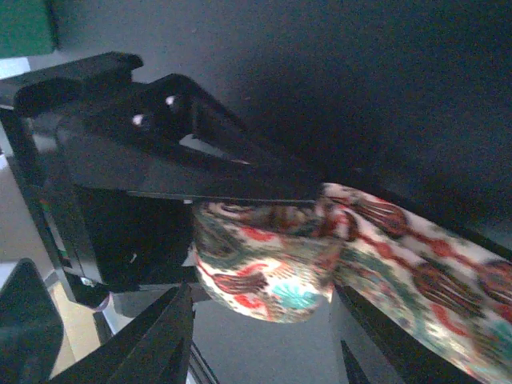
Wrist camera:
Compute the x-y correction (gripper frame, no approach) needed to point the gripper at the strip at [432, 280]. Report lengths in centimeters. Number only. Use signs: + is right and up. 4.7, 1.2
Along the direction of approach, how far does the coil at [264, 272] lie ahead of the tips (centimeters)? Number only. 0.7
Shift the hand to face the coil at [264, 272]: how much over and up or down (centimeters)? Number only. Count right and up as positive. 0.1, 0.5
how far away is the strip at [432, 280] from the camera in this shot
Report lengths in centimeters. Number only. 8.6
